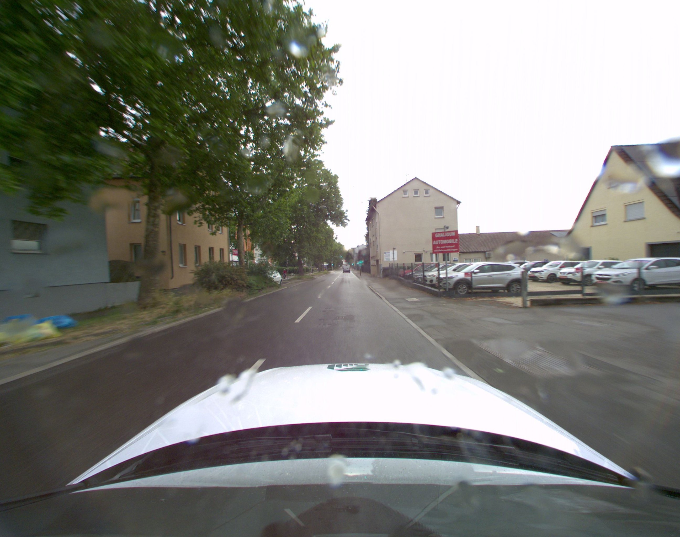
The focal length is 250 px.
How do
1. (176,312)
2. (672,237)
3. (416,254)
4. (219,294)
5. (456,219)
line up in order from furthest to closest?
(416,254)
(456,219)
(672,237)
(219,294)
(176,312)

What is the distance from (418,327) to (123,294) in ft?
49.9

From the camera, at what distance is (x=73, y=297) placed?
10.9 metres

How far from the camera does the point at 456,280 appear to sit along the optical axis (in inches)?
497

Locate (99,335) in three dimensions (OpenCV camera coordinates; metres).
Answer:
(-5.62, 1.55, 5.82)

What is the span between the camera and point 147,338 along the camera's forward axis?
19.5ft

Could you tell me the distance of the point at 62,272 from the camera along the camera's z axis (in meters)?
10.5

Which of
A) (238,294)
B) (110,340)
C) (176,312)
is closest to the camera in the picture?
(110,340)

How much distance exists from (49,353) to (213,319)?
355 centimetres

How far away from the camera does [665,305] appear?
8252mm

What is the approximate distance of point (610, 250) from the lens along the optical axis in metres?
20.6

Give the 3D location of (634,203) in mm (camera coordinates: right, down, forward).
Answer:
(21440, -4613, 18823)

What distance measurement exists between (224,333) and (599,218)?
97.2 ft

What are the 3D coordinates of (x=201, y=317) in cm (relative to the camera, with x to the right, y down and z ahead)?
(-470, 162, 832)

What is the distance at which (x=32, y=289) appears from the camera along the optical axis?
952cm

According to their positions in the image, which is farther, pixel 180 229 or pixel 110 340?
pixel 180 229

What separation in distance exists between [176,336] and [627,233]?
95.1ft

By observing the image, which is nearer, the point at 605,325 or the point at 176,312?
the point at 605,325

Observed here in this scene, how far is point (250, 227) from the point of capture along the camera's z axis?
1821 cm

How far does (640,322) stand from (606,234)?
20914mm

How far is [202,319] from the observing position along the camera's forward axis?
8242mm

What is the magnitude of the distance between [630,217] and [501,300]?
1769cm

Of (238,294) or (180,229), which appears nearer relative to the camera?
(238,294)
